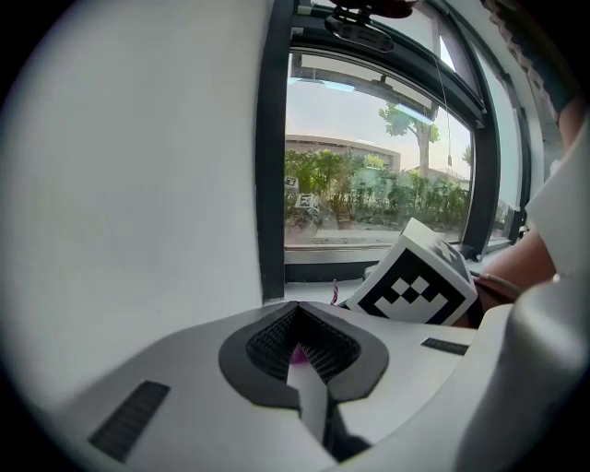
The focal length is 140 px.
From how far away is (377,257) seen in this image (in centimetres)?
32.9

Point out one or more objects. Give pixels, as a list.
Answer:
- glass (370, 184)

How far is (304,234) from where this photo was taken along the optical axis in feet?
1.261

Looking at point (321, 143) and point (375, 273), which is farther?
point (321, 143)

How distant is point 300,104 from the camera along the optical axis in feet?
0.907

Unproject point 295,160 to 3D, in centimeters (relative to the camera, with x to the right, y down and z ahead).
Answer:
(-0.3, -18.2, 32.1)

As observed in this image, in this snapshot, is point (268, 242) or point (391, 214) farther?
point (391, 214)

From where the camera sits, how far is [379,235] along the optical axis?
40.7 centimetres

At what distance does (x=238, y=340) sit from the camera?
0.178 ft

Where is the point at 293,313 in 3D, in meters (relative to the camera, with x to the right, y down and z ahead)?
(-0.002, 0.058, 0.093)

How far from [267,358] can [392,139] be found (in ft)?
1.730

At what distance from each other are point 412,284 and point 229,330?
0.106m

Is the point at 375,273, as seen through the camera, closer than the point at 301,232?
Yes

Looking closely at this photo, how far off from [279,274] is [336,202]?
0.244m

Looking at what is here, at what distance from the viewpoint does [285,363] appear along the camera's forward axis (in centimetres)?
8.1

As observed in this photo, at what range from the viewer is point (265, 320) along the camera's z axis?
0.244 feet

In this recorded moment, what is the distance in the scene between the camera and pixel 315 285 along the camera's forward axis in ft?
1.002

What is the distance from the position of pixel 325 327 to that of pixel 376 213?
15.92 inches
